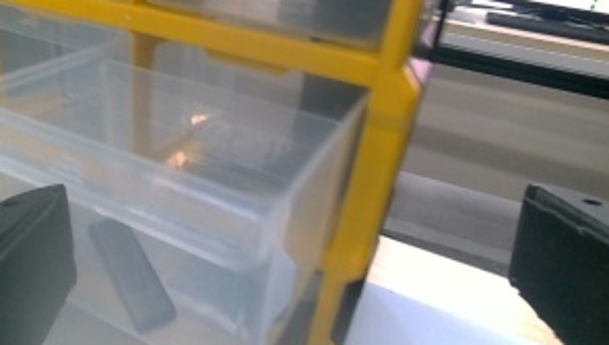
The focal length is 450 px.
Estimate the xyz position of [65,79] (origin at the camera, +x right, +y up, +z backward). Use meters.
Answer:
(-0.098, 0.038, -0.172)

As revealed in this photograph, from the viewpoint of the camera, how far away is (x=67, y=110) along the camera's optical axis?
0.173m

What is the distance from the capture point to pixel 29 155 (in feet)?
0.412

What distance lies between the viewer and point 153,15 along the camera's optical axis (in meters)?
0.203

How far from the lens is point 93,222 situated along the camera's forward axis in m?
0.143

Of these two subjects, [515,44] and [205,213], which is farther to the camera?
[515,44]

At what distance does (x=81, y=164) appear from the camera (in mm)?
120

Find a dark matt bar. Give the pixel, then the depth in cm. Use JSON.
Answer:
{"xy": [131, 273], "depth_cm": 14.6}

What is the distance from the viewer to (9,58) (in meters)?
0.247

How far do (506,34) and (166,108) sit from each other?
1.275 meters

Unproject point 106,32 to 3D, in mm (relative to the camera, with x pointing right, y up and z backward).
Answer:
(-99, 70, -213)

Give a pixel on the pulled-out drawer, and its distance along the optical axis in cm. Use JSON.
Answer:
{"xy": [155, 201], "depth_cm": 11.4}

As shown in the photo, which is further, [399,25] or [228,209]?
[399,25]

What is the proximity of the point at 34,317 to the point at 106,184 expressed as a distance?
53 millimetres

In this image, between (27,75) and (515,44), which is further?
(515,44)

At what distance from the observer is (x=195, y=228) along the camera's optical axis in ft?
0.371

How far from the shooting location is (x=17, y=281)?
6.6 centimetres

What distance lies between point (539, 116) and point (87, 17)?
4.493 ft

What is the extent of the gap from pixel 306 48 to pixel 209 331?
115 millimetres
